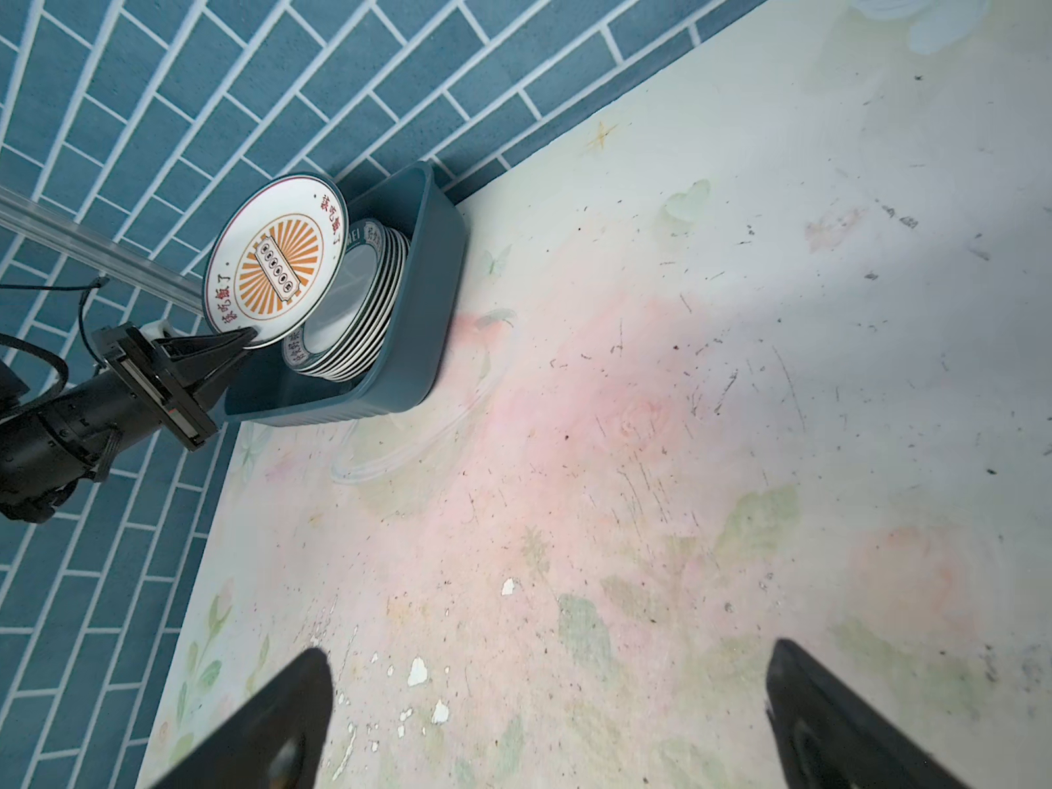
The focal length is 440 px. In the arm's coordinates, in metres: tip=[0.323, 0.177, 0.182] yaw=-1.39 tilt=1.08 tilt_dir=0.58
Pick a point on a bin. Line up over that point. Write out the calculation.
Bin: at (432, 328)
Where the gripper would land: (744, 660)
Error right in the picture: about -0.217 m
Error up in the picture: about 0.264 m
Picture right, in the arm's axes = (cos(yaw), sin(yaw)) = (cos(-1.39), sin(-1.39)) = (0.180, -0.984)
Picture up, in the arm's axes = (-sin(yaw), cos(yaw)) = (0.984, 0.180)
Move = error right * picture right + error up * picture up = -0.217 * (0.180, -0.984) + 0.264 * (0.984, 0.180) = (0.221, 0.261) m
Goal = tip + move = (0.323, 0.177) + (0.221, 0.261) = (0.544, 0.438) m
Length of the move = sqrt(0.221^2 + 0.261^2) = 0.342 m
Lined up already (within 0.02 m)? 0.342 >= 0.02, so no
